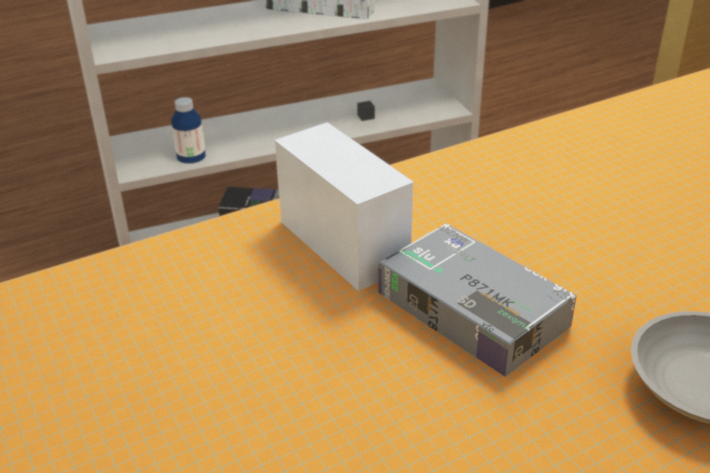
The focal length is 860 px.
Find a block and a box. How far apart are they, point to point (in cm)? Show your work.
Block: pixel (343, 202), depth ≈ 48.3 cm
Box: pixel (476, 297), depth ≈ 46.2 cm
Offset in the image plane ≈ 8.8 cm
Depth offset = 48.3 - 46.2 = 2.1 cm
Total distance = sqrt(offset in the image plane^2 + depth offset^2) = sqrt(8.8^2 + 2.1^2) = 9.0 cm
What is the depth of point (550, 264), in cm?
52.4
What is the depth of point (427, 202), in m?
0.582
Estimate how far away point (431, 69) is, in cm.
243.5
